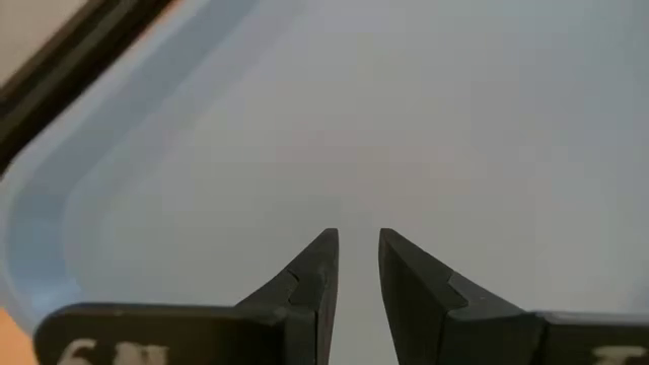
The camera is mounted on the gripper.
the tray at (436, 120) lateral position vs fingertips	right: 5.7 cm
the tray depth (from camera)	20.2 cm
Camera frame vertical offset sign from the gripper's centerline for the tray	up
